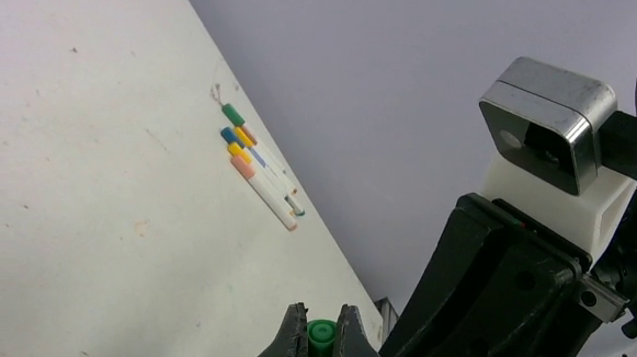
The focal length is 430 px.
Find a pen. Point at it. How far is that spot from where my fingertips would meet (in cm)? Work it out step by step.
Where the fingertips would meet: pixel (334, 311), depth ≈ 14.8 cm
Pen: pixel (259, 183), depth ≈ 51.6 cm
Forward = object depth − fingertip depth = 51.6 − 14.8 = 36.8 cm
Right of the fingertips ≈ -11.1 cm
Down from the fingertips ≈ -9.4 cm
Total distance = √(forward² + right² + down²) = √(36.8² + (-11.1)² + (-9.4)²) = 39.6 cm
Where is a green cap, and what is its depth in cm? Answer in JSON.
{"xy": [227, 108], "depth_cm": 53.0}
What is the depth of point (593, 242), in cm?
16.3
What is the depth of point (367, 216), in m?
0.728
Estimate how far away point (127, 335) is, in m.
0.274
